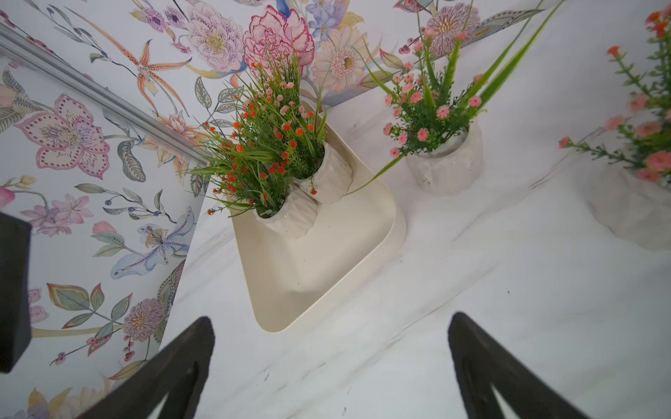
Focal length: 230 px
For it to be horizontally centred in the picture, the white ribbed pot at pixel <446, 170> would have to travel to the left.
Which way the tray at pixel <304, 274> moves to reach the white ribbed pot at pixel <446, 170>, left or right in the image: right.
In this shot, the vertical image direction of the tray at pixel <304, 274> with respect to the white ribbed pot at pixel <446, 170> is down.
